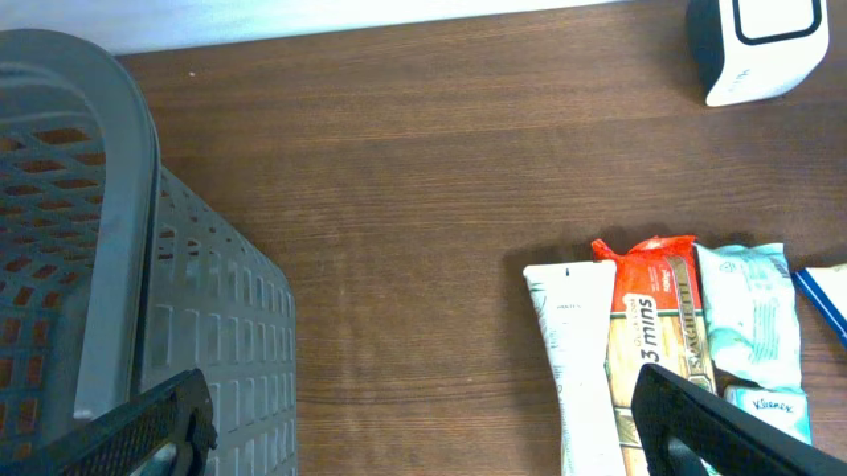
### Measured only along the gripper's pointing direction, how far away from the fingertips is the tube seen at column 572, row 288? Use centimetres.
24.5

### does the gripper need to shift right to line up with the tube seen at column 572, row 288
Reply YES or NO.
YES

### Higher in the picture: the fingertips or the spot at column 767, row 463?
the fingertips

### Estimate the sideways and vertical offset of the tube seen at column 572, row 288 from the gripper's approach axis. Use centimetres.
right by 12.7, then down by 13.0

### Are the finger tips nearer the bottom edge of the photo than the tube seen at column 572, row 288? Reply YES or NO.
YES

